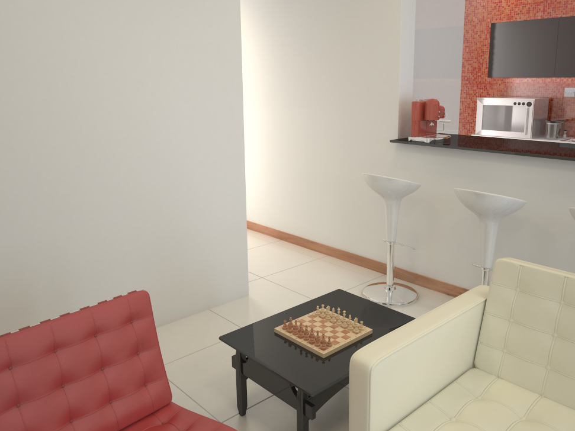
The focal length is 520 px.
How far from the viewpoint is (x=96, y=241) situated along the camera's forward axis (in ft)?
11.0

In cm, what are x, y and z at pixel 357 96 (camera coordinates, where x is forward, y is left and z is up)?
(454, -62, 105)

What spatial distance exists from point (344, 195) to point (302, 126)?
0.82 metres

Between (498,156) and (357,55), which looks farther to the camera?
(357,55)

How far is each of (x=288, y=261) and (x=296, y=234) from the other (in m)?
0.52

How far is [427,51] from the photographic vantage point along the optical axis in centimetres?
466

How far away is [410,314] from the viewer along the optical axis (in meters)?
3.90

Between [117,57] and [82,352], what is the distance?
188 centimetres

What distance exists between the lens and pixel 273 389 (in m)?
2.53

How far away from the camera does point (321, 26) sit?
4.71 m

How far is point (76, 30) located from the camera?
3.00m

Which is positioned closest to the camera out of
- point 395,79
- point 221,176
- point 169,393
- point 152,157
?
point 169,393

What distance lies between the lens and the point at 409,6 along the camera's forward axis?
4106 millimetres

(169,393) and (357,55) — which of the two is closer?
(169,393)

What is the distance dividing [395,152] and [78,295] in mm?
2645

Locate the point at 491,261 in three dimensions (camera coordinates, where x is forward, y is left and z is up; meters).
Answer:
(3.51, -1.36, -0.30)

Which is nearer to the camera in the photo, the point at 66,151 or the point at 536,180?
the point at 66,151

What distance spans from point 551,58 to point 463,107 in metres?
1.44

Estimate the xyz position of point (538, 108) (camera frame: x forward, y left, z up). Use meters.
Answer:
(6.08, -2.96, 1.27)

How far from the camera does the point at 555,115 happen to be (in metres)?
6.28

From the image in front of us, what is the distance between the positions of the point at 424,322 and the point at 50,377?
1452 millimetres

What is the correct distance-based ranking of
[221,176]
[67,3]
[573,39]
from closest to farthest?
1. [67,3]
2. [221,176]
3. [573,39]

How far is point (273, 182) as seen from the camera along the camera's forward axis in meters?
5.63
